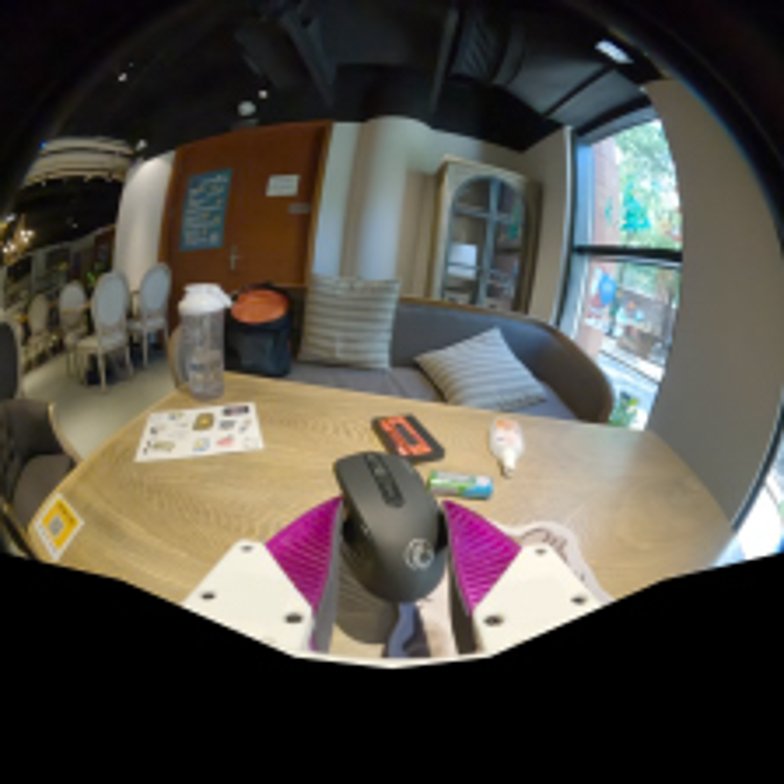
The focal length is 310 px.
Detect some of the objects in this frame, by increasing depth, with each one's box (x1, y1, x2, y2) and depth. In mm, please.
1. clear plastic water bottle: [178, 284, 231, 399], 442 mm
2. sticker sheet: [136, 402, 262, 462], 446 mm
3. black and orange cassette: [371, 416, 444, 462], 476 mm
4. white bottle: [490, 416, 525, 476], 503 mm
5. black and orange bag: [224, 284, 294, 378], 1170 mm
6. gray sofa: [284, 287, 612, 424], 1241 mm
7. striped pillow: [416, 329, 546, 410], 1276 mm
8. striped pillow: [298, 276, 399, 368], 1368 mm
9. glass door cabinet: [430, 158, 536, 312], 2186 mm
10. white chair: [130, 262, 172, 368], 2231 mm

